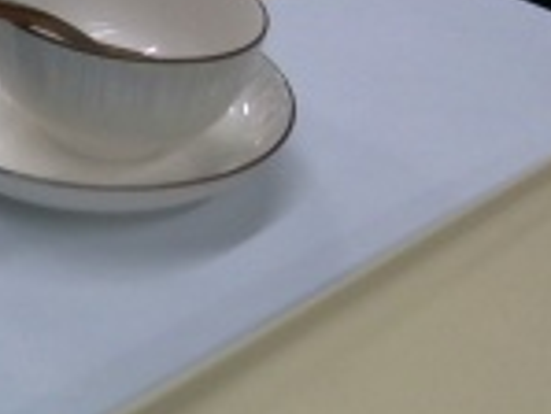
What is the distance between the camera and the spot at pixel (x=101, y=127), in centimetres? 28.6 cm or so.
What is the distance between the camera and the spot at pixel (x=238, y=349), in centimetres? 24.9 cm or so.
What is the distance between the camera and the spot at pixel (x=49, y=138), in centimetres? 32.8 cm or so.
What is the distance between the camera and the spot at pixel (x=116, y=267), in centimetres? 28.5 cm or so.
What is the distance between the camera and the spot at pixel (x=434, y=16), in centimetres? 58.5 cm or so.
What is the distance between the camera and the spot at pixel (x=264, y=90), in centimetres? 36.5 cm or so.
